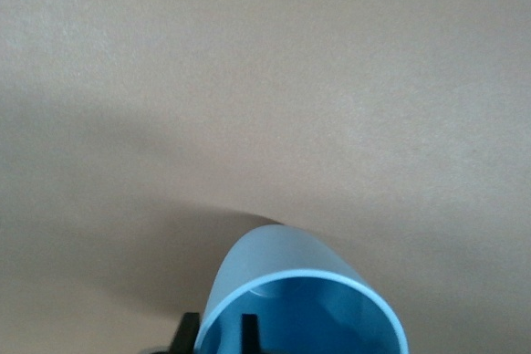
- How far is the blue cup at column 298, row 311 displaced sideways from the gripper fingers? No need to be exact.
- right by 4 cm
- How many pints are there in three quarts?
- Six pints
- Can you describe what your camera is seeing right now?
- A light blue cup lies on its side on a plain beige-grey surface, with its open end facing me. The dark tips of my gripper are at the bottom edge, by the cup's rim, and a soft shadow falls to the left of the cup.
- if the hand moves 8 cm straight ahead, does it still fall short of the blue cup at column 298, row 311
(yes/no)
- no
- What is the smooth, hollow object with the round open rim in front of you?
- A cup
